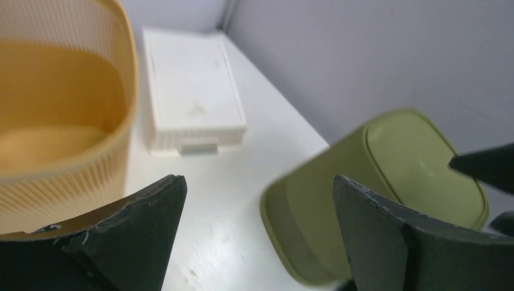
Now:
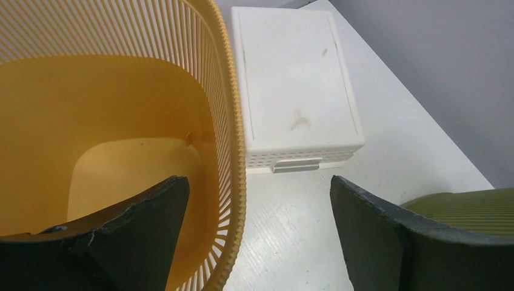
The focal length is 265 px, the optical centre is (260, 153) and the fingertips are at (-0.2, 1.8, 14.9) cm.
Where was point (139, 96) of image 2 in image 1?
[63, 84]
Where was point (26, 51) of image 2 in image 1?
out of view
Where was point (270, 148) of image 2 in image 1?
[174, 127]
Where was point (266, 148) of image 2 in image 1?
[171, 127]
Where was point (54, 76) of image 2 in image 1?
out of view
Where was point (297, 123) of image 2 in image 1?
[195, 110]
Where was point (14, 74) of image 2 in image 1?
out of view
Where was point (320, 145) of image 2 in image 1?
[214, 126]
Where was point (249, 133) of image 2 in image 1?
[156, 114]
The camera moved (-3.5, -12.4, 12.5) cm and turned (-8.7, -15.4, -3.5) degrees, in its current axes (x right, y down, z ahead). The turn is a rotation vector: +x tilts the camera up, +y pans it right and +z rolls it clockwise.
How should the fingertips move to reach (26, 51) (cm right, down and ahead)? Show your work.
In image 1: out of view, so can't triangulate
Depth ~ 23.4 cm
Right of the camera ~ -21.0 cm
Down from the camera ~ -9.2 cm
From the fingertips = (right, down, depth) - fingertips = (-21.0, -9.2, 23.4) - (-0.2, 1.8, 14.9) = (-20.8, -11.0, 8.5) cm
Would the fingertips close on that exact spot? no
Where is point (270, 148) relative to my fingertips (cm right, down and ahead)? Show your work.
In image 1: (174, 127)
Lens distortion: small
With the camera's turn undone = (174, 127) rotated by (8.7, 15.4, 3.5) degrees = (250, 84)
Shift in y = 84 - 148 = -64 px
Pixels from centre = 84 - 153 = -69 px
Depth = (focal length * move down - pixels from centre * move ahead) / shift = (265 * (-12.4) - (-69) * 12.5) / (-64) = (-3286 - (-862.5)) / (-64) = -2423.5 / (-64) = 37.9 cm
Right of the camera = (x - centre x) * depth / focal length = (270 - 260) * 37.9 / 265 = 1.4 cm
Down from the camera = (y - centre y) * depth / focal length = (148 - 153) * 37.9 / 265 = -0.7 cm
From the fingertips = (right, down, depth) - fingertips = (1.4, -0.7, 37.9) - (-0.2, 1.8, 14.9) = (1.6, -2.5, 23.0) cm
Would the fingertips close on that exact spot? no
